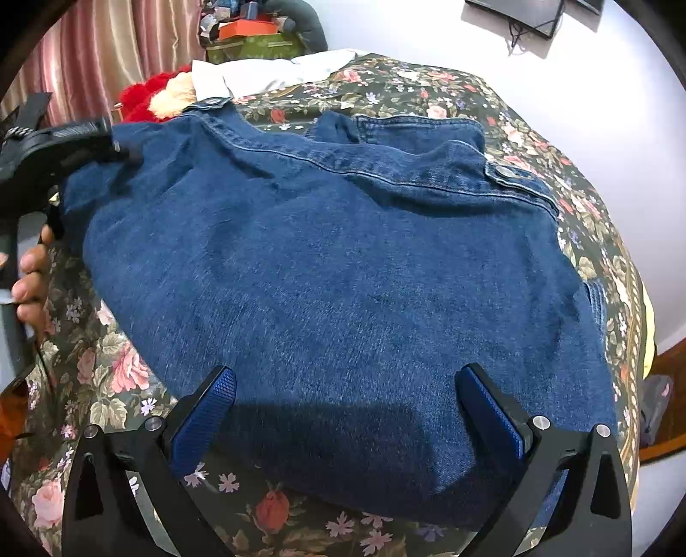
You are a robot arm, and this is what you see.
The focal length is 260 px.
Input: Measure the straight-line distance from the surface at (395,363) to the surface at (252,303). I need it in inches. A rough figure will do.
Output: About 3 inches apart.
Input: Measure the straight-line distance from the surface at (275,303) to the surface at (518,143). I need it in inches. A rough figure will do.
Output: About 21 inches apart.
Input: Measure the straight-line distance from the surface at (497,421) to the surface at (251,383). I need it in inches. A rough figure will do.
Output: About 4 inches apart.
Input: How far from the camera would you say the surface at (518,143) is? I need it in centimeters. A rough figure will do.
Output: 38 centimeters or so.
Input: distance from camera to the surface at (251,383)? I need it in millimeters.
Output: Depth: 106 millimeters.
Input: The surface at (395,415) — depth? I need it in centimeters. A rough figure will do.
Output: That's 9 centimeters.
